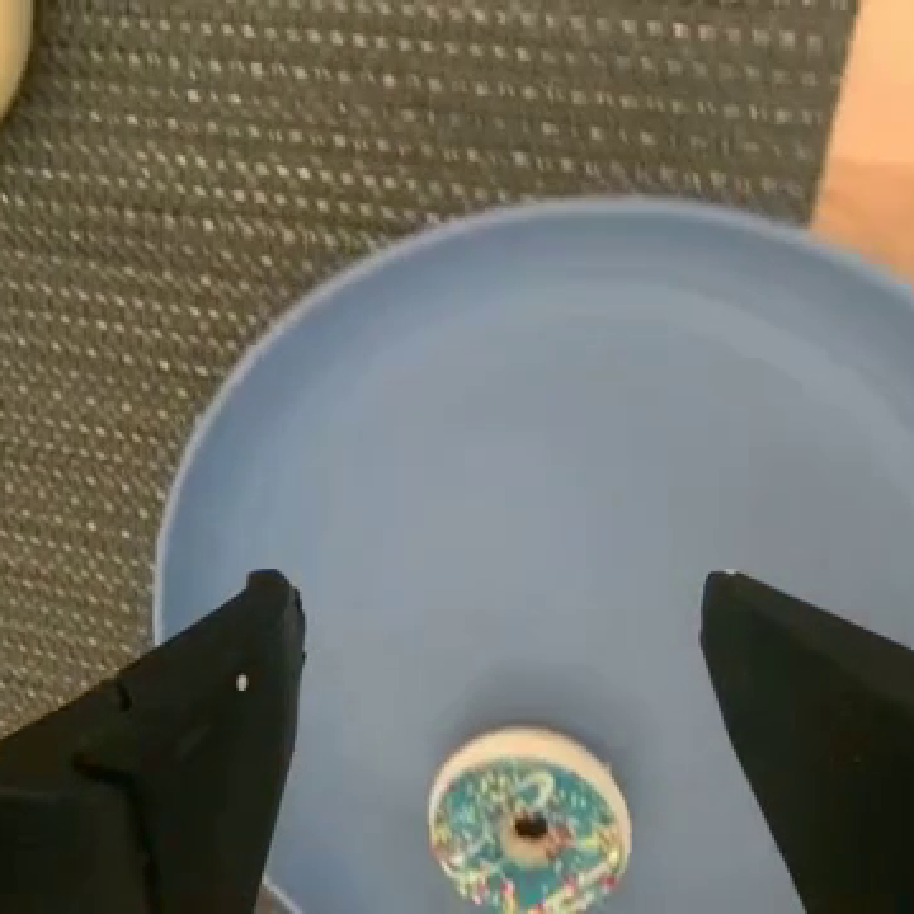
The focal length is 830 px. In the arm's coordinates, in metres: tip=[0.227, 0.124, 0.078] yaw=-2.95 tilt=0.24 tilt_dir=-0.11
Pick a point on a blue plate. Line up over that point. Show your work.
Blue plate: pixel (608, 397)
Spot straight below the gripper: (557, 445)
Offset right in the image ~ 0.010 m
Offset up in the image ~ 0.011 m
Image right, in the arm's axes = (cos(yaw), sin(yaw)) = (cos(-2.95), sin(-2.95)) = (-0.982, -0.190)
Image up, in the arm's axes = (-sin(yaw), cos(yaw)) = (0.190, -0.982)
Move = offset right * image right + offset up * image up = 0.010 * (-0.982, -0.190) + 0.011 * (0.190, -0.982) = (-0.008, -0.013) m
New position = tip + move = (0.227, 0.124) + (-0.008, -0.013) = (0.219, 0.111) m
Distance to move = sqrt((-0.008)**2 + (-0.013)**2) = 0.015 m
Lined up before moving (within 0.02 m)? 0.015 < 0.02, so yes
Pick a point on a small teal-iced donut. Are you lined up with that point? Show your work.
Small teal-iced donut: pixel (529, 803)
Spot straight below the gripper: (557, 445)
Offset right in the image ~ -0.002 m
Offset up in the image ~ -0.087 m
Image right, in the arm's axes = (cos(yaw), sin(yaw)) = (cos(-2.95), sin(-2.95)) = (-0.982, -0.190)
Image up, in the arm's axes = (-sin(yaw), cos(yaw)) = (0.190, -0.982)
Move = offset right * image right + offset up * image up = -0.002 * (-0.982, -0.190) + (-0.087) * (0.190, -0.982) = (-0.015, 0.086) m
New position = tip + move = (0.227, 0.124) + (-0.015, 0.086) = (0.212, 0.210) m
Distance to move = sqrt((-0.015)**2 + 0.086**2) = 0.087 m
Lined up (within 0.02 m)? 0.087 >= 0.02, so no
